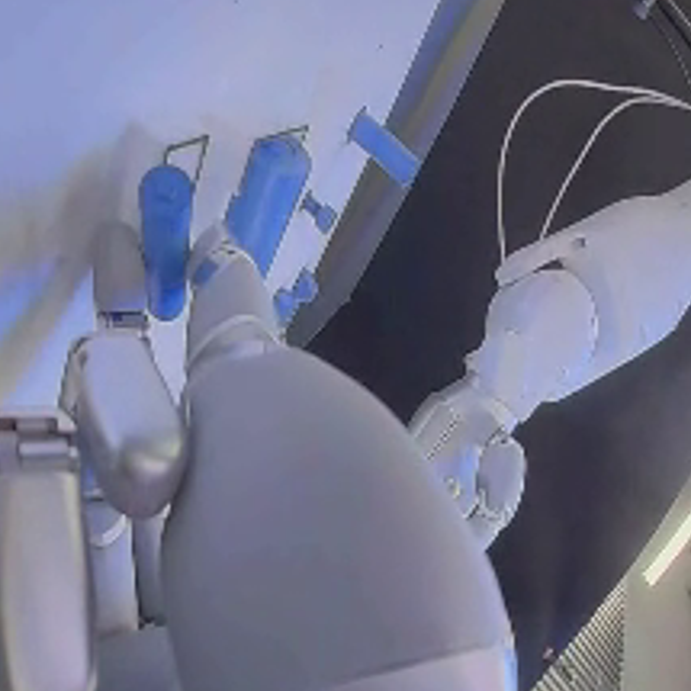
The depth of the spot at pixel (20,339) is 103mm.
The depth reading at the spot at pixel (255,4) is 122mm.
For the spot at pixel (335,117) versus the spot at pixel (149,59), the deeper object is the spot at pixel (335,117).
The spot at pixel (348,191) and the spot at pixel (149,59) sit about 269mm from each other.
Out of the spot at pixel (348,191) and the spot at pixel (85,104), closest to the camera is the spot at pixel (85,104).
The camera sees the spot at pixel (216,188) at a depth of 160mm.
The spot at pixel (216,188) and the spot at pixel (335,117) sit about 102mm from each other.
